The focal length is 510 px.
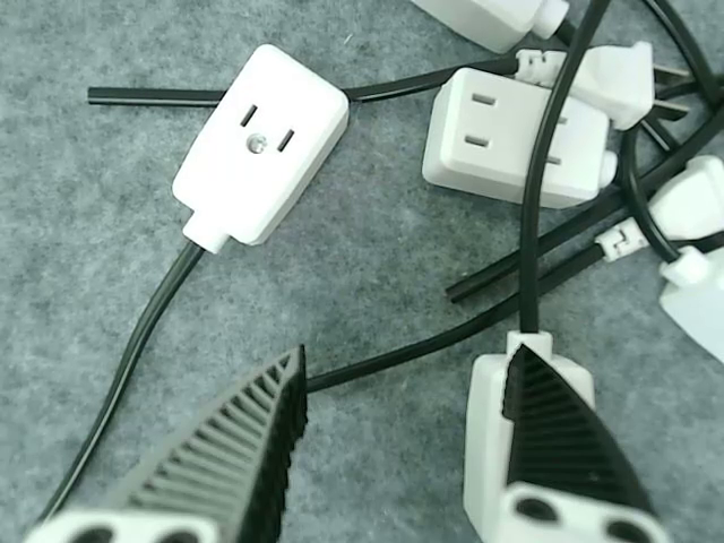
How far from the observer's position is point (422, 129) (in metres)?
0.13

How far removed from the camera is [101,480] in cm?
13.2

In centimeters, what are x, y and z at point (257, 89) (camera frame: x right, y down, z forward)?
(-2.1, -4.0, 11.6)

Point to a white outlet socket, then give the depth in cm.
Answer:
[489,419], 11.7 cm

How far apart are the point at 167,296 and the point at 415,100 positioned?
0.08 meters

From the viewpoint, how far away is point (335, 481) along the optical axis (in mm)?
136

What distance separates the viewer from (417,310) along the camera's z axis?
0.13 meters

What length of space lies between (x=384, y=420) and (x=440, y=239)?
0.163 feet

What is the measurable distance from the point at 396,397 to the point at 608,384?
0.187 ft

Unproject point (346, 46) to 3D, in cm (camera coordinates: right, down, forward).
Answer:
(-0.1, -5.5, 12.9)

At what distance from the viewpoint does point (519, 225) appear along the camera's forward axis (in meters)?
0.14

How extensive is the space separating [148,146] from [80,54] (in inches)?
1.07

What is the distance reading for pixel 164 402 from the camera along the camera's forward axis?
13.1 centimetres

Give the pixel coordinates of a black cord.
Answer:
(397,355)

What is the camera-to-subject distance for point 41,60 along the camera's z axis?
0.409ft

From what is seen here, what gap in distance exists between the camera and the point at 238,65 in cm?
12.8
